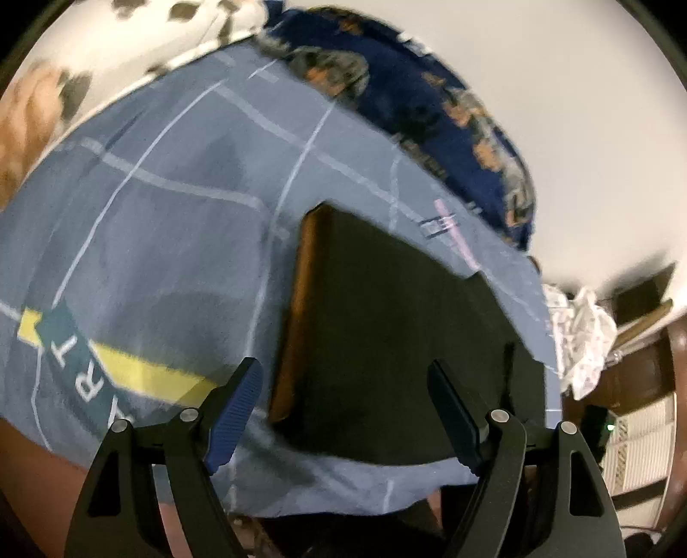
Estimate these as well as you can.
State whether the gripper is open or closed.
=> It is open
Of the two, point (280, 167) and point (192, 148), which is closest to the camera?
=> Point (192, 148)
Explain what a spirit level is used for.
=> A spirit level is used to check whether a surface is perfectly horizontal or vertical.
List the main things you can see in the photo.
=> Blue bedding, dark folded cloth, patterned navy fabric, gripper fingers
How far is the point at (429, 107) from me, looking through this camera?
=> 34.2 cm
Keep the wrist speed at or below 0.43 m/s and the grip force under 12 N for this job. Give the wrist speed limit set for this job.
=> The wrist speed limit is 0.43 m/s.
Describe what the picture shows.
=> An open gripper is held over a bed with a blue printed cover, where a dark folded garment lies near a navy patterned fabric.
